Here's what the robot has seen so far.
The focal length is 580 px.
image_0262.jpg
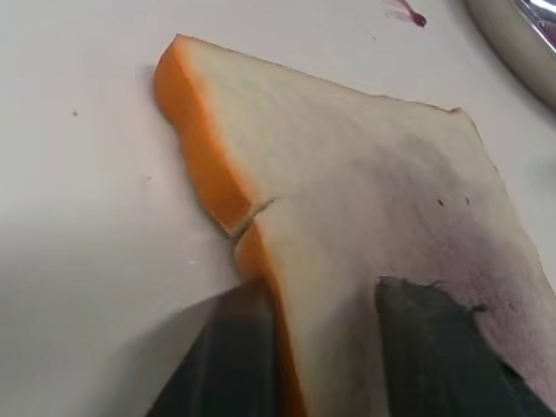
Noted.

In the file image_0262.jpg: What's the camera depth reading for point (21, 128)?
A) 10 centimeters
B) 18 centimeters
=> A)
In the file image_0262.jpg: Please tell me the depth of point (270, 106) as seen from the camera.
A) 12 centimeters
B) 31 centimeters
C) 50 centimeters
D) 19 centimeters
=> A)
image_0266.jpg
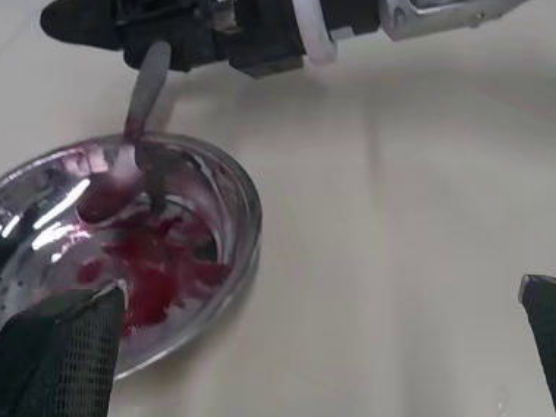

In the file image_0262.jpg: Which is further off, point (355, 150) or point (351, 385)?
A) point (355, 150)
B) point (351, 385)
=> A)
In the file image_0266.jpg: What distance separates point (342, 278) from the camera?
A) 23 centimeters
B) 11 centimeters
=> A)
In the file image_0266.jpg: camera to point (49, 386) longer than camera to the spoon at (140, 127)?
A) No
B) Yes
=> A)
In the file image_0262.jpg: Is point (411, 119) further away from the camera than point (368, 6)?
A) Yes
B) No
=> B)
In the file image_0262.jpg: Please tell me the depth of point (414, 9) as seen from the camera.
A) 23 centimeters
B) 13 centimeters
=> A)
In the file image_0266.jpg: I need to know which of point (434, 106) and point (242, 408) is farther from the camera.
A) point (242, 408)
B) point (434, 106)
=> B)
